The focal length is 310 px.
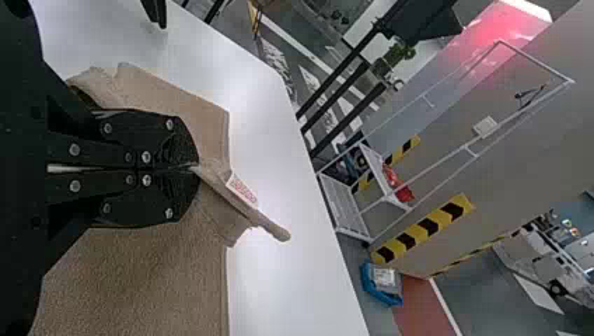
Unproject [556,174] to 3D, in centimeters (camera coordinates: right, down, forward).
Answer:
(159.9, 4.8, 188.7)

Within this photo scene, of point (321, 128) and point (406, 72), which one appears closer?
point (321, 128)

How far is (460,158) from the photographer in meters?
2.048

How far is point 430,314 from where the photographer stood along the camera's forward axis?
2.367 meters

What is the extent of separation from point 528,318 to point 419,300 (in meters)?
3.016

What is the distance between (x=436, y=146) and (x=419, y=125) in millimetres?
248

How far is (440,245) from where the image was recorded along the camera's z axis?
223.1 cm

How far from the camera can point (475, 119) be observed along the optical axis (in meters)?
2.063

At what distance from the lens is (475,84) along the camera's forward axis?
216.6 cm

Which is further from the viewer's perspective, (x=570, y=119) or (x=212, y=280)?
(x=570, y=119)

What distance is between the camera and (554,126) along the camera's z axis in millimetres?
1696

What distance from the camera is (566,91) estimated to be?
1.715 meters

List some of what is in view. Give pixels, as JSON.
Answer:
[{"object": "towel", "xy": [140, 280]}]

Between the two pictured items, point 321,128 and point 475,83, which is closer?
point 475,83

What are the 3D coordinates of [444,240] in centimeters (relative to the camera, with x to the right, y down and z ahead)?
(103.3, 53.1, 218.4)

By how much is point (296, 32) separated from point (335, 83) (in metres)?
1.782

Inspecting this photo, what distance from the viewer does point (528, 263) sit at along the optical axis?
6.217 meters

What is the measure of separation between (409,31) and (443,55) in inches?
30.09
